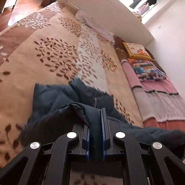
> Which object has the greater depth, the white headboard near 107,4 or the dark blue quilted puffer jacket near 60,98?
A. the dark blue quilted puffer jacket
B. the white headboard
B
> Please determine whether the spot at 5,107 is closer to the camera than the spot at 174,43.
A. Yes
B. No
A
> what is distance of the spot at 5,120 to the camera
A. 41.0 cm
B. 27.0 cm
B
> Note to self: check how much farther the spot at 154,45 is from the camera than the spot at 8,154.
A. 162.8 cm
B. 103.3 cm
C. 65.5 cm
A
> How far apart, point to point, are the dark blue quilted puffer jacket near 60,98 and the spot at 174,43?
A. 195.8 cm
B. 284.1 cm
A
